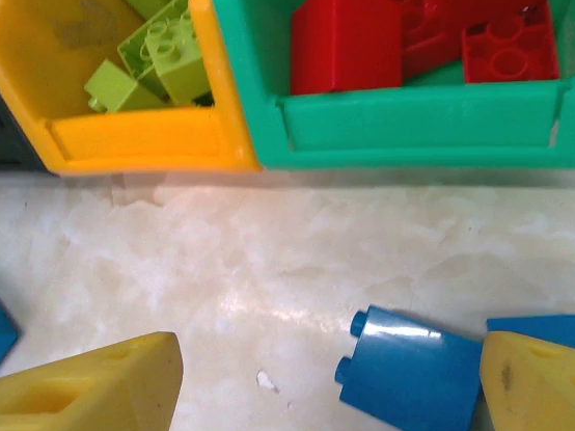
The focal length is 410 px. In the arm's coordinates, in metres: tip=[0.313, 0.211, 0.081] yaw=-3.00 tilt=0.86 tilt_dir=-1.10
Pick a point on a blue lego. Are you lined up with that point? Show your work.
Blue lego: pixel (410, 375)
Where the gripper would land, going straight down: (375, 351)
Gap right in the picture: about 0.010 m
Gap up in the picture: about -0.007 m
Picture right, in the arm's axes = (cos(yaw), sin(yaw)) = (cos(-3.00), sin(-3.00)) = (-0.990, -0.141)
Picture up, in the arm's axes = (-sin(yaw), cos(yaw)) = (0.141, -0.990)
Move = gap right * picture right + gap up * picture up = 0.010 * (-0.990, -0.141) + (-0.007) * (0.141, -0.990) = (-0.011, 0.006) m
New position = tip + move = (0.313, 0.211) + (-0.011, 0.006) = (0.302, 0.217) m
Length of the move = sqrt((-0.011)^2 + 0.006^2) = 0.013 m
Lined up (within 0.02 m)? 0.013 < 0.02, so yes
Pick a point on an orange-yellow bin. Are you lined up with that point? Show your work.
Orange-yellow bin: pixel (64, 18)
Where the gripper would land, going straight down: (375, 351)
Gap right in the picture: about -0.145 m
Gap up in the picture: about 0.155 m
Picture right, in the arm's axes = (cos(yaw), sin(yaw)) = (cos(-3.00), sin(-3.00)) = (-0.990, -0.141)
Picture up, in the arm's axes = (-sin(yaw), cos(yaw)) = (0.141, -0.990)
Move = gap right * picture right + gap up * picture up = -0.145 * (-0.990, -0.141) + 0.155 * (0.141, -0.990) = (0.165, -0.133) m
New position = tip + move = (0.313, 0.211) + (0.165, -0.133) = (0.478, 0.078) m
Length of the move = sqrt(0.165^2 + (-0.133)^2) = 0.212 m
Lined up (within 0.02 m)? 0.212 >= 0.02, so no
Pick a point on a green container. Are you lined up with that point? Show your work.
Green container: pixel (438, 120)
Where the gripper would land, going straight down: (375, 351)
Gap right in the picture: about 0.026 m
Gap up in the picture: about 0.072 m
Picture right, in the arm's axes = (cos(yaw), sin(yaw)) = (cos(-3.00), sin(-3.00)) = (-0.990, -0.141)
Picture up, in the arm's axes = (-sin(yaw), cos(yaw)) = (0.141, -0.990)
Move = gap right * picture right + gap up * picture up = 0.026 * (-0.990, -0.141) + 0.072 * (0.141, -0.990) = (-0.016, -0.075) m
New position = tip + move = (0.313, 0.211) + (-0.016, -0.075) = (0.297, 0.136) m
Length of the move = sqrt((-0.016)^2 + (-0.075)^2) = 0.077 m
Lined up (within 0.02 m)? 0.077 >= 0.02, so no
